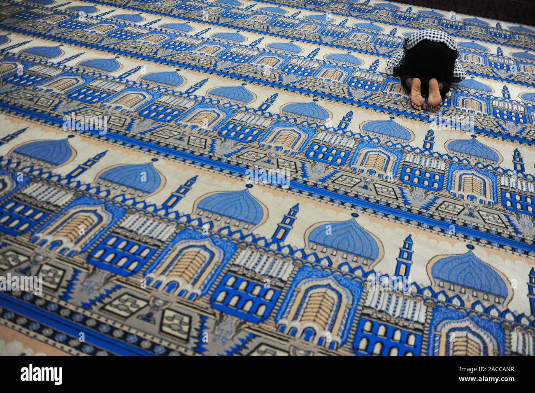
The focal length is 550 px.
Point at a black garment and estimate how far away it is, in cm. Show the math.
Position in the image: (429, 64)
Edges: (403, 61), (452, 68)
Size in the image = √((452 − 403)² + (68 − 61)²) = 49 px
True size ≈ 36.1 cm
Depth = focal length × true size ÷ size in the image = 550 × 36.1 ÷ 49 = 405.2 cm
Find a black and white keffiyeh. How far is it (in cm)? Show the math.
Position in the image: (431, 36)
Edges: (388, 59), (459, 51)
Size in the image = √((459 − 388)² + (59 − 51)²) = 71 px
True size ≈ 52.5 cm
Depth = focal length × true size ÷ size in the image = 550 × 52.5 ÷ 71 = 406.7 cm
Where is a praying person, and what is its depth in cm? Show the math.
Position in the image: (428, 68)
Edges: (424, 110), (429, 29)
Size in the image = √((429 − 424)² + (110 − 29)²) = 81 px
True size ≈ 58.3 cm
Depth = focal length × true size ÷ size in the image = 550 × 58.3 ÷ 81 = 395.9 cm
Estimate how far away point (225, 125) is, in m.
3.57
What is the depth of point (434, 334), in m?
2.50
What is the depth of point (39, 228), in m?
2.77
